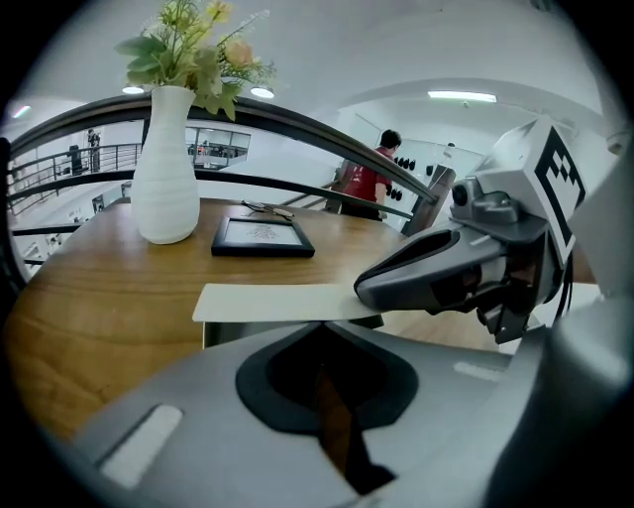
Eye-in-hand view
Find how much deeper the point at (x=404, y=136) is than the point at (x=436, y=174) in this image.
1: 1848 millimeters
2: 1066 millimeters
1
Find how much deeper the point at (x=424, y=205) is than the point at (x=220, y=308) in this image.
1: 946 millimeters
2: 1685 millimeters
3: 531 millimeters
1
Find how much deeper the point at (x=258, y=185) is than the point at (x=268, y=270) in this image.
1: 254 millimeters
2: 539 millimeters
1
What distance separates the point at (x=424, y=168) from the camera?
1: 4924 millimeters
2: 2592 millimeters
2
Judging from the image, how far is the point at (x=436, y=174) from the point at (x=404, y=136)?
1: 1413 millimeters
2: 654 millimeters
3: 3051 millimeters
3
